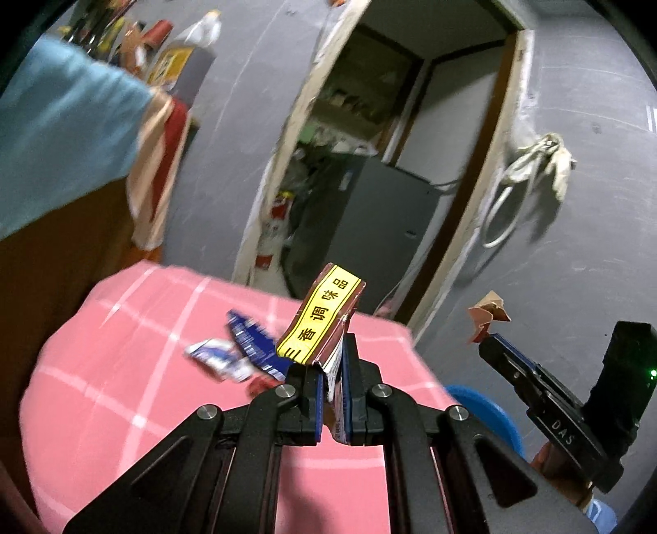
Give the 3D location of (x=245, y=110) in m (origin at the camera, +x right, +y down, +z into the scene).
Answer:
(-0.205, -0.401, 0.488)

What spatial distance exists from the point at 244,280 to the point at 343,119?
1.612 metres

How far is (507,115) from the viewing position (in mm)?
663

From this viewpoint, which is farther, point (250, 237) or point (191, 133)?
point (250, 237)

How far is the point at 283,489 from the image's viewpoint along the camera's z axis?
0.436ft

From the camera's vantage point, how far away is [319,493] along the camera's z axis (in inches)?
5.48

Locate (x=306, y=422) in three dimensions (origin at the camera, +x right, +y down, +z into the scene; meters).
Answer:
(-0.007, 0.044, 0.067)

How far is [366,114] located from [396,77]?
0.475 meters

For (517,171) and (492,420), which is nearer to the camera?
(492,420)

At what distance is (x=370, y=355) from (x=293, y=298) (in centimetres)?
108.7

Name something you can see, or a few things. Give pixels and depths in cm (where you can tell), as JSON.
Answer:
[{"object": "yellow label", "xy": [320, 318]}, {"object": "blue wrapper", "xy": [251, 341], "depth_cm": 25.8}, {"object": "grey appliance", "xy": [369, 231], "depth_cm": 114.2}, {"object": "white-blue scrap", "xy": [213, 358], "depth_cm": 20.4}, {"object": "pink checked table", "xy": [122, 369], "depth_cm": 14.4}]

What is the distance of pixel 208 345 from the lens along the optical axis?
214 mm

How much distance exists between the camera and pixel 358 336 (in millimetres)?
385

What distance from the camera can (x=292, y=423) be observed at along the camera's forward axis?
0.067 metres

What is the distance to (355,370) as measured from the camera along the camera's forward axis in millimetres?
90

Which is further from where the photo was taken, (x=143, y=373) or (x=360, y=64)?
(x=360, y=64)

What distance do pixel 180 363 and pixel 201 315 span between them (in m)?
0.080

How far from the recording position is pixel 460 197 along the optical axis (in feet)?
2.886
